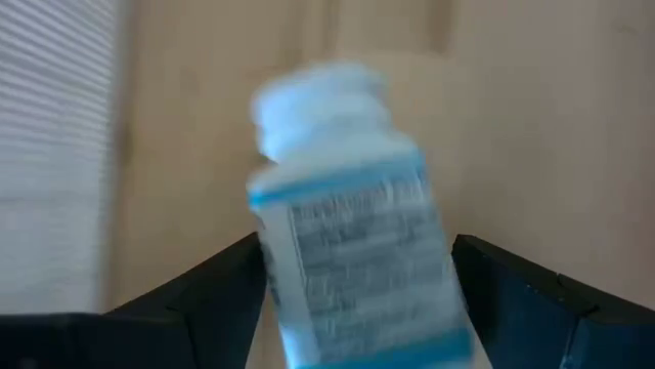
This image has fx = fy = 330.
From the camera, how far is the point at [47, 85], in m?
Its depth is about 0.110 m.
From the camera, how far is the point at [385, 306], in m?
Its depth is about 0.080 m.
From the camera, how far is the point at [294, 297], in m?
Its depth is about 0.080 m.
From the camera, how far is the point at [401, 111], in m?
Its depth is about 0.121 m.
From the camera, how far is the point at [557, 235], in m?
Its depth is about 0.111 m.
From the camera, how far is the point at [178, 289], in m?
Its depth is about 0.066 m.
